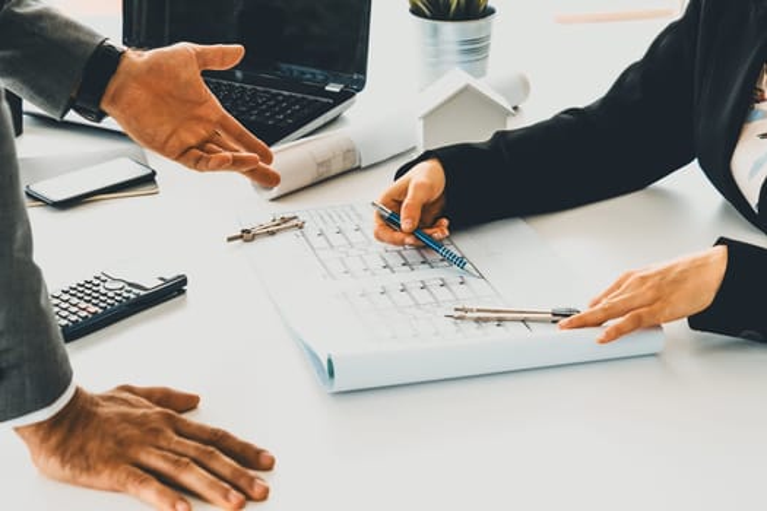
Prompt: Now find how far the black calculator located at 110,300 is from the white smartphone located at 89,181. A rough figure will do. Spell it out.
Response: thirty-two centimetres

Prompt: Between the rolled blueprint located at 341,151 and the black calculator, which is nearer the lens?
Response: the black calculator

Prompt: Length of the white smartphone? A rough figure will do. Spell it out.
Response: fifteen centimetres

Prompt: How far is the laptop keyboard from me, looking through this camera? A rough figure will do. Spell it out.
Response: two hundred six centimetres

